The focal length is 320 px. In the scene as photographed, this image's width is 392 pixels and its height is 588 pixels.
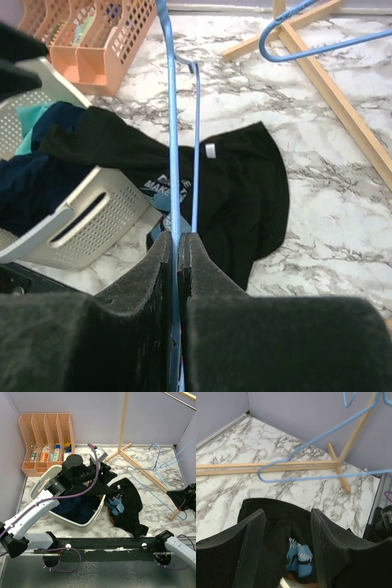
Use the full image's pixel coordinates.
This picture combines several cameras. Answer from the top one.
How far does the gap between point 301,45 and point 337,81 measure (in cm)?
10.2

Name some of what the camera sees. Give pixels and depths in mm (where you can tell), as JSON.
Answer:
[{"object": "blue hanger", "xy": [173, 138]}, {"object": "black t-shirt", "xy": [245, 192], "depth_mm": 556}, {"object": "white laundry basket", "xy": [86, 220], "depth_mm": 490}, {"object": "marble table", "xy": [355, 220], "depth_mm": 517}]

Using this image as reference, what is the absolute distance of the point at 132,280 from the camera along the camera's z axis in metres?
0.09

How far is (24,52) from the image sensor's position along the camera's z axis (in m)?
0.30

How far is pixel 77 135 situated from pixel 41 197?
13.3 centimetres

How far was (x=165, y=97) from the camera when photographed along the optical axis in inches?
28.61

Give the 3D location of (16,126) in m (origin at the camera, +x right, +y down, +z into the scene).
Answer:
(-0.393, -0.153, 0.697)

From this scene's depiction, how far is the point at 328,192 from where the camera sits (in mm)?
546

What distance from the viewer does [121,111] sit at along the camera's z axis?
0.74m

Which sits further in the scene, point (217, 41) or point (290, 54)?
point (217, 41)

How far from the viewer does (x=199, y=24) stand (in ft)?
2.60

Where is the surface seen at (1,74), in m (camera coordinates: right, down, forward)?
(-0.159, -0.099, 0.260)

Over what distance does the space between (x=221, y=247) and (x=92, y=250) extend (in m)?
0.23

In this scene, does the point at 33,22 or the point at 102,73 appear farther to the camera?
the point at 33,22

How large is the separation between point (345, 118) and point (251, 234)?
27.1 centimetres

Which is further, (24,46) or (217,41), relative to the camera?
(217,41)

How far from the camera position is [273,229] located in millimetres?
535

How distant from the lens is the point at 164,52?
78.6 centimetres
